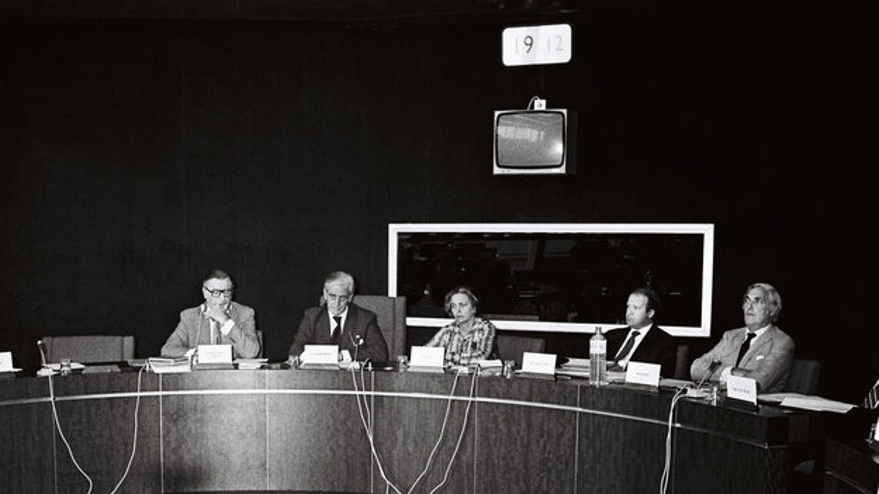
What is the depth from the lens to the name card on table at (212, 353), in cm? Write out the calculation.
Opposite edges: (196, 354), (232, 354)
Actual span parallel to the image plane ~ 21.8 cm
Span in the image = 232 - 196 = 36 px
Focal length ~ 990 px
Depth = focal length * actual span / span in the image = 990 * 21.8 / 36 = 599.5 cm
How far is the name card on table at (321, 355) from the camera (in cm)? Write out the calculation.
Opposite edges: (299, 356), (339, 356)
Actual span parallel to the image plane ~ 24.1 cm
Span in the image = 339 - 299 = 40 px
Depth = focal length * actual span / span in the image = 990 * 24.1 / 40 = 596.5 cm
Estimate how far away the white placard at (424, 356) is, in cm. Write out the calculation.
Opposite edges: (409, 356), (445, 358)
Actual span parallel to the image plane ~ 21.1 cm
Span in the image = sqrt((445 - 409)**2 + (358 - 356)**2) = 36 px
Depth = focal length * actual span / span in the image = 990 * 21.1 / 36 = 580.2 cm
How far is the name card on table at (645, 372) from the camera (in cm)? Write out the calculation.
Opposite edges: (625, 371), (661, 376)
Actual span parallel to the image plane ~ 19.0 cm
Span in the image = sqrt((661 - 625)**2 + (376 - 371)**2) = 36 px
Depth = focal length * actual span / span in the image = 990 * 19.0 / 36 = 522.5 cm
